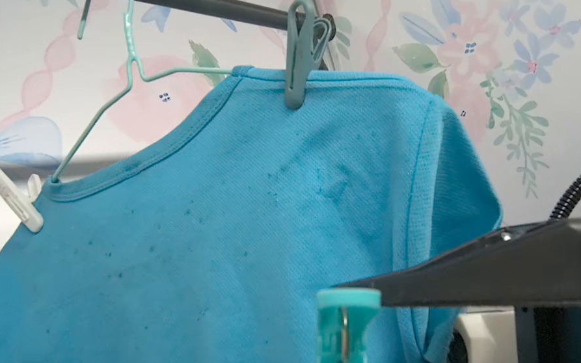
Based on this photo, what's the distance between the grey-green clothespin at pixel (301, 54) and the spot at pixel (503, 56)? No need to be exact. 18 inches
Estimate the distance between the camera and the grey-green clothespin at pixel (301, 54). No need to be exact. 10 inches
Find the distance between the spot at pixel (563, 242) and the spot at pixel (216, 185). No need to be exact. 9 inches
